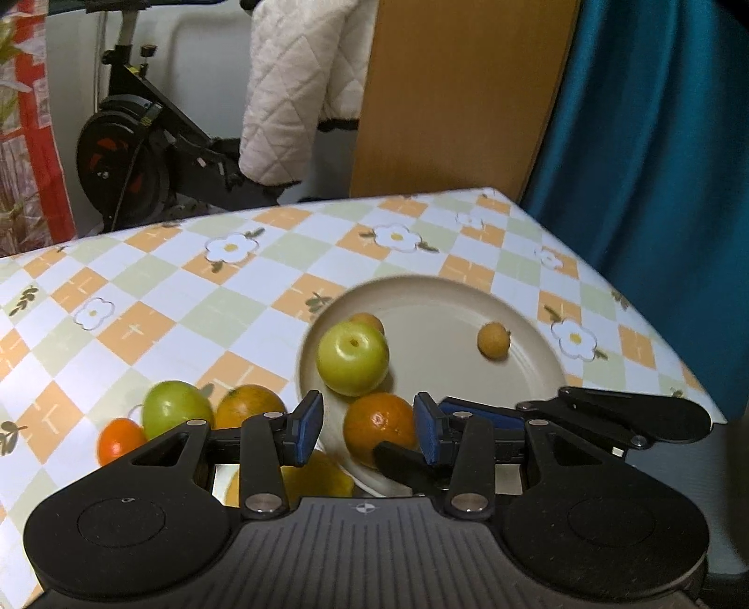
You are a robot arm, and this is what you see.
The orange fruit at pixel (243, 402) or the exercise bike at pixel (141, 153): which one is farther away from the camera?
the exercise bike
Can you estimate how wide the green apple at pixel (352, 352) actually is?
1.7 inches
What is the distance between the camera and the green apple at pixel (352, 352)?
8.0 inches
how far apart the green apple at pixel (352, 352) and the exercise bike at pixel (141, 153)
42.2 inches
